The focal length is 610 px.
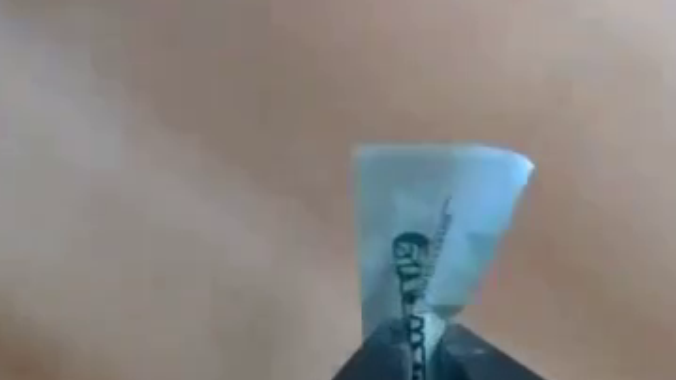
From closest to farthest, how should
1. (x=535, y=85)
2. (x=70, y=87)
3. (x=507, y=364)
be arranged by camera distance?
(x=507, y=364), (x=70, y=87), (x=535, y=85)

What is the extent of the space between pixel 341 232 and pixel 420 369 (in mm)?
45

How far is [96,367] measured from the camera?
123 millimetres

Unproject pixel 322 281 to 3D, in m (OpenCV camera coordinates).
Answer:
(-0.003, 0.020, 0.132)

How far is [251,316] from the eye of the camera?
0.129 metres

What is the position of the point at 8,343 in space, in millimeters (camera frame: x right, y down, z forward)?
(-64, 30, 119)

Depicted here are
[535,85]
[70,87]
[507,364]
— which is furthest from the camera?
[535,85]

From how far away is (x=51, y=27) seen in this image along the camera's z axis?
4.70 inches

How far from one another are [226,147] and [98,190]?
0.026 meters

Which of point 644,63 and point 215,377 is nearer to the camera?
point 215,377

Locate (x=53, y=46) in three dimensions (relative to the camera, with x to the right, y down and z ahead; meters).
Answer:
(-0.053, -0.027, 0.120)

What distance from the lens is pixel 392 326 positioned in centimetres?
9.9

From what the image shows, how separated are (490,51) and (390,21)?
0.024 m

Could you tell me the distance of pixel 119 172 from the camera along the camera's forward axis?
0.123 m

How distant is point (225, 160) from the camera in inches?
5.01

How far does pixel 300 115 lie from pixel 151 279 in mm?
45

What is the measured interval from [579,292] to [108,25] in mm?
121

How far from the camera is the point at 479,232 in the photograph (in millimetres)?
98

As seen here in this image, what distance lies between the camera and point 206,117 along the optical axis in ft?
0.414

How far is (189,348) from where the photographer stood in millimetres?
126

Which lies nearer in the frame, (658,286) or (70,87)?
(70,87)

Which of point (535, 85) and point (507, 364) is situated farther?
point (535, 85)
